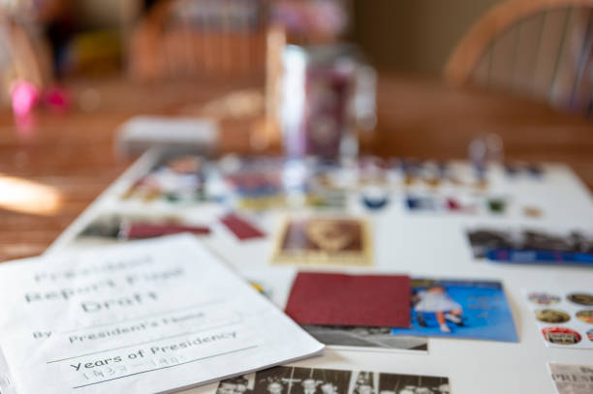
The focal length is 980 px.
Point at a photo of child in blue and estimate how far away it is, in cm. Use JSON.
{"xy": [459, 311], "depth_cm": 94.4}
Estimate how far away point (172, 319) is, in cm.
92.1
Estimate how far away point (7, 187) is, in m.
1.316
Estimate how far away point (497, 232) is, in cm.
114.0
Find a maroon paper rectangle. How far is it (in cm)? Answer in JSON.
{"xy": [350, 300], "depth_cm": 96.9}
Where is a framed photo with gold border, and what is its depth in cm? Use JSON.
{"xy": [324, 241], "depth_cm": 112.5}
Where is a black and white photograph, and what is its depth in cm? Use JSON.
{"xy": [365, 338], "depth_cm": 90.0}
